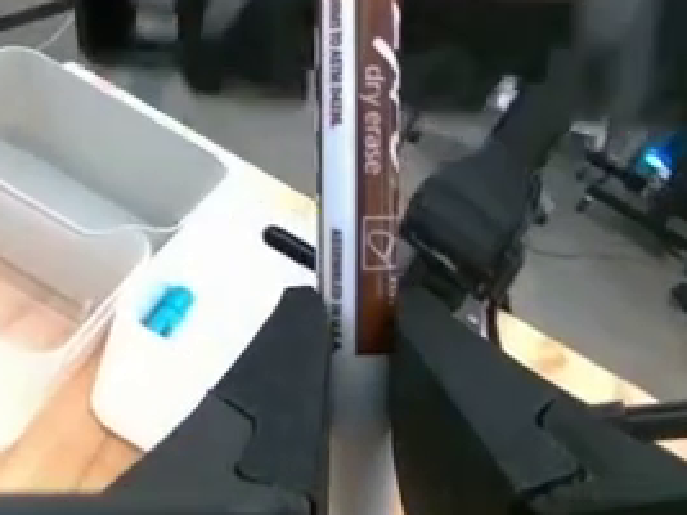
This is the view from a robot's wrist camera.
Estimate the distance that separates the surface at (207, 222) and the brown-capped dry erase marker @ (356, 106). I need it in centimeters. 47.2 centimeters.
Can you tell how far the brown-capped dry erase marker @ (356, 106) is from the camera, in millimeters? 100 millimeters.
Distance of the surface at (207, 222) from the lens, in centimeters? 56.2 centimeters.
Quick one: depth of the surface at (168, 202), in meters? 0.627 meters.
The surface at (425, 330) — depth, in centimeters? 9.3 centimeters.
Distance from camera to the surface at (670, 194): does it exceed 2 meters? Yes.
